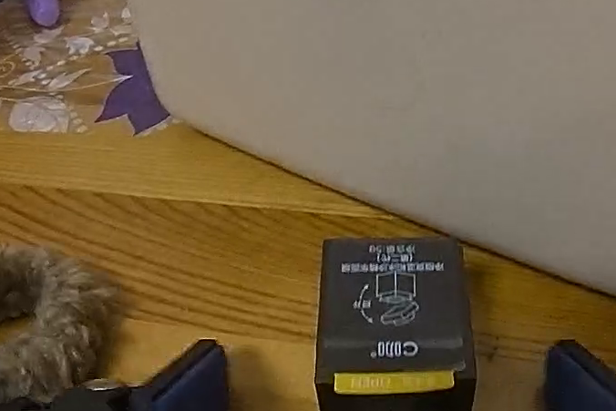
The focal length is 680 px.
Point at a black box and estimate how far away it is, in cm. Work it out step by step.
Position in the image: (394, 364)
Edges: (315, 354), (475, 350)
Apparent size = sqrt((475 - 315)**2 + (354 - 350)**2) = 160 px
Physical size ~ 3.2 cm
Depth = focal length * physical size / apparent size = 680 * 3.2 / 160 = 13.6 cm
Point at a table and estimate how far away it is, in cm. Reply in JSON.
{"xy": [237, 231], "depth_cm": 20.3}
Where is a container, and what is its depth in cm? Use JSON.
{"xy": [583, 67], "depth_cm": 12.8}
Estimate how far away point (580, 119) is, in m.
0.14
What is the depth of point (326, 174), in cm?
20.2
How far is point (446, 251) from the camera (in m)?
0.15
